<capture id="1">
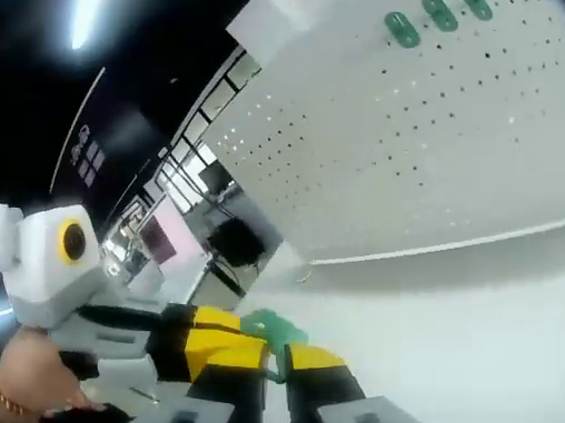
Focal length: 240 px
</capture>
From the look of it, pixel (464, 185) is 244 millimetres from the camera.
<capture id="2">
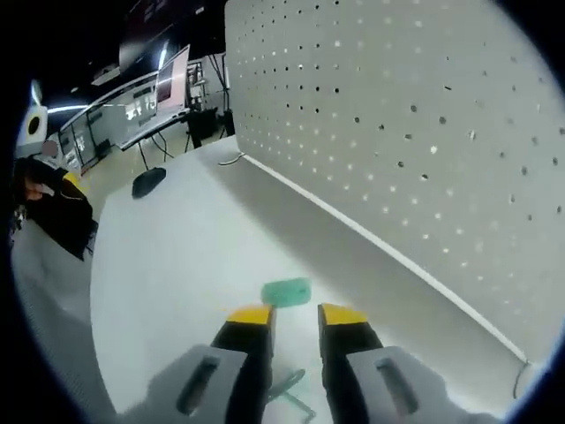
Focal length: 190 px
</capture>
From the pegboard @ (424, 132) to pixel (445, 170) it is 34 millimetres.
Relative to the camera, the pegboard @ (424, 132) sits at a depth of 109 millimetres.
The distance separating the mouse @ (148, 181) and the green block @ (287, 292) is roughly 381 millimetres.
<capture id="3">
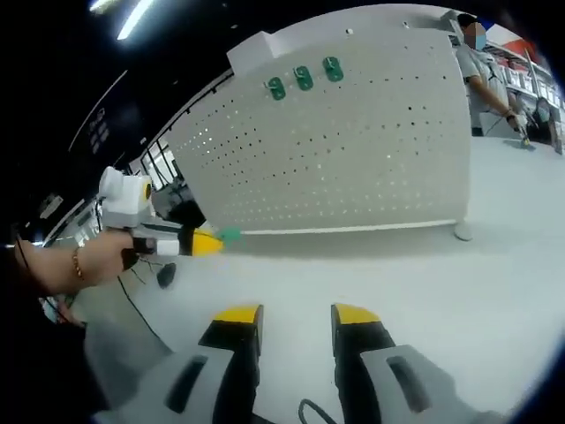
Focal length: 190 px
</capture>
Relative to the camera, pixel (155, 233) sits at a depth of 203 millimetres.
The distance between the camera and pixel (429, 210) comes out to 303 millimetres.
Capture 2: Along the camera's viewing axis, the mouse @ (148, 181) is 316 millimetres out.
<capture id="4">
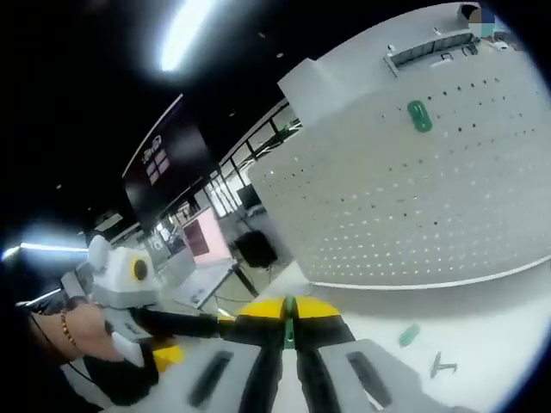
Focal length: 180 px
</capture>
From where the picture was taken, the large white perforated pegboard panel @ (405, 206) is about 248 millimetres away.
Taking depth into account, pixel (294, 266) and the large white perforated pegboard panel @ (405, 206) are 513 millimetres apart.
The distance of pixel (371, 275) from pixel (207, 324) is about 340 millimetres.
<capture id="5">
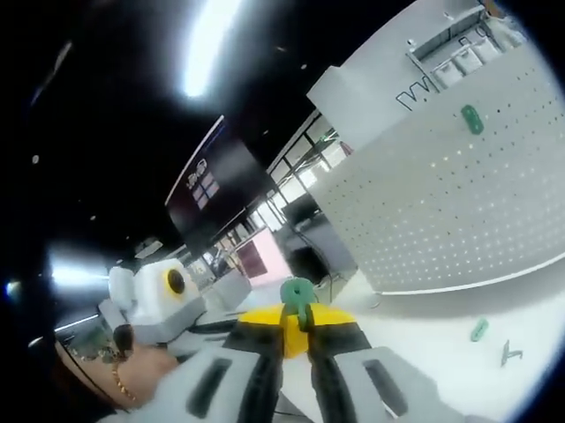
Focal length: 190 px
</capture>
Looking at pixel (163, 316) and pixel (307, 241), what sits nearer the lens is pixel (163, 316).
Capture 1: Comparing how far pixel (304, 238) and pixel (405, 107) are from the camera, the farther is pixel (304, 238).
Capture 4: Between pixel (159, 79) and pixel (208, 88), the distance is 842 millimetres.
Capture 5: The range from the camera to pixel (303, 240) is 2867 millimetres.
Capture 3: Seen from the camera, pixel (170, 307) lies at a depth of 357 millimetres.
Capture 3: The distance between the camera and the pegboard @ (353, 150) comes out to 301 millimetres.
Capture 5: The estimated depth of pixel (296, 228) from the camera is 3122 millimetres.
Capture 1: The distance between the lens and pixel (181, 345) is 104 millimetres.
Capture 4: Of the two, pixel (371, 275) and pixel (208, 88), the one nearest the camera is pixel (371, 275).
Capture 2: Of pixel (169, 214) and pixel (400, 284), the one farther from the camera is pixel (169, 214).
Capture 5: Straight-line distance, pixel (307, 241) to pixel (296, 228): 399 millimetres.
